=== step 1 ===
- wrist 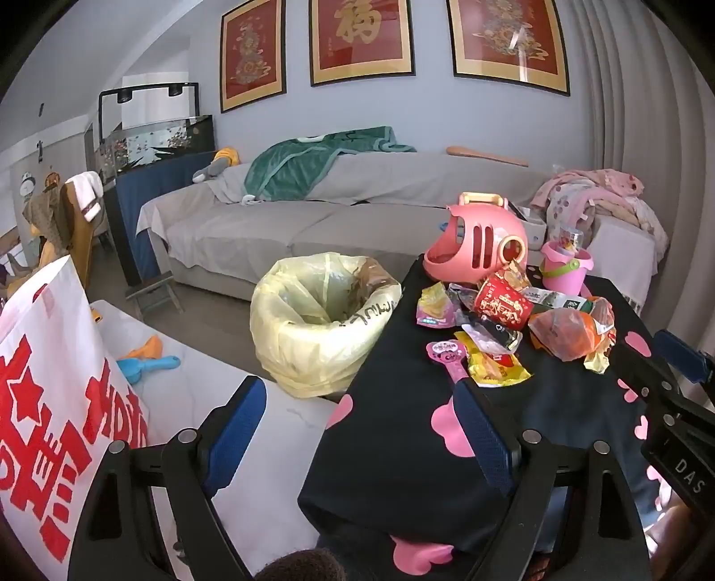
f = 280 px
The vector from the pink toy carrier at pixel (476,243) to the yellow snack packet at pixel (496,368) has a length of 23 cm.
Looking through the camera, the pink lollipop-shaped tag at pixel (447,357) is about 33 cm away.
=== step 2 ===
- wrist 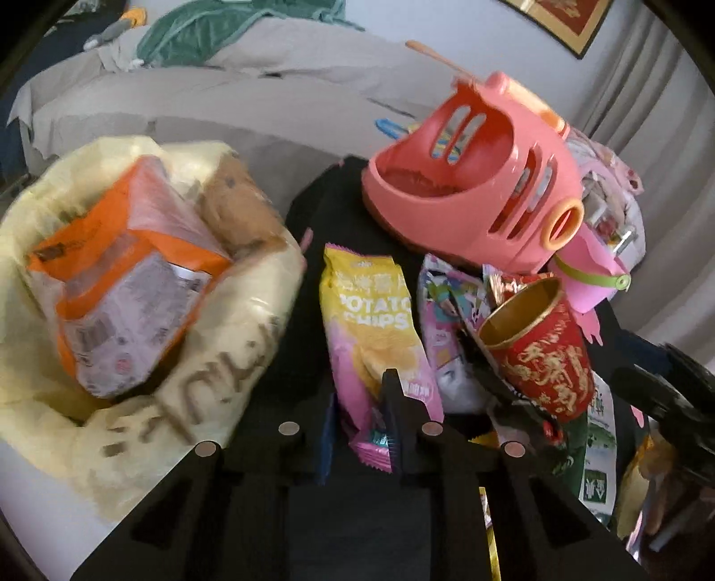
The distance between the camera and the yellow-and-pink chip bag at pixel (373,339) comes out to 13 cm.
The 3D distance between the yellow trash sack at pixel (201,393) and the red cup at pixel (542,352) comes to 16 cm.
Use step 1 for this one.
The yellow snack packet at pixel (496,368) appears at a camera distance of 31 cm.
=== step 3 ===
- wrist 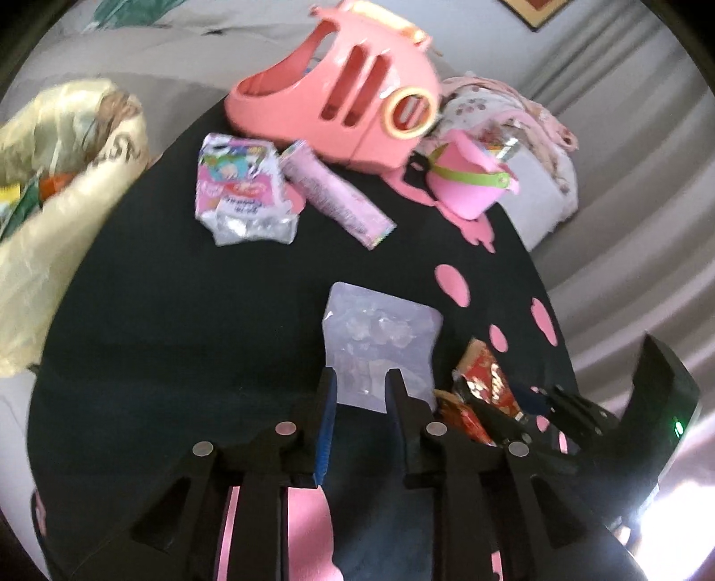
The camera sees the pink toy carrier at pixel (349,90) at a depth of 17 cm.
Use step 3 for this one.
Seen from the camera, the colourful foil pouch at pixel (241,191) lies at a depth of 17 cm.
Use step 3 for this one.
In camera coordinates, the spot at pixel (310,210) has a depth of 20 cm.
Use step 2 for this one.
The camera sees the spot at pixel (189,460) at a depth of 6 cm.
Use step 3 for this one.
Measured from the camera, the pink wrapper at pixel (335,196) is 20 cm away.
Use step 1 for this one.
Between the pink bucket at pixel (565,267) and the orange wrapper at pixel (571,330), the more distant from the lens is the pink bucket.
